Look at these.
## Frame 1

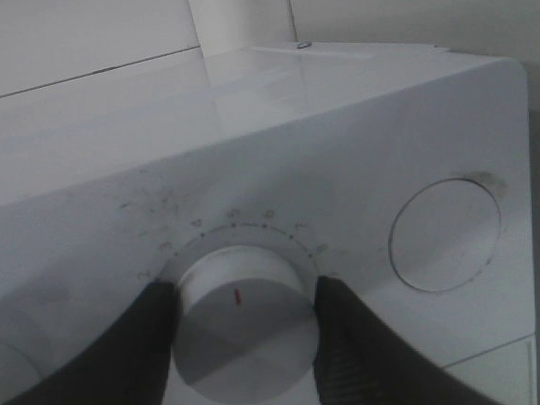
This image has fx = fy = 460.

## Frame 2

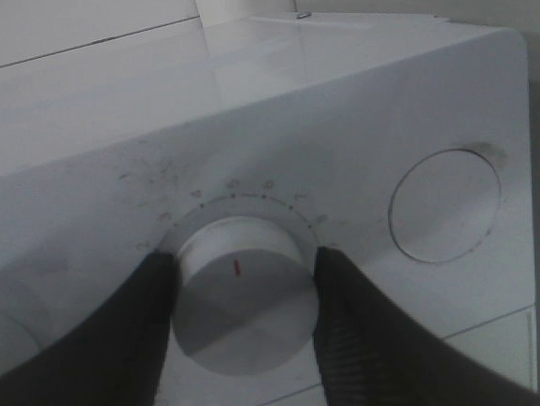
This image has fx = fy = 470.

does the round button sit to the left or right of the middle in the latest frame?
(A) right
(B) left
(A) right

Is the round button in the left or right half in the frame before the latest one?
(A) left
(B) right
(B) right

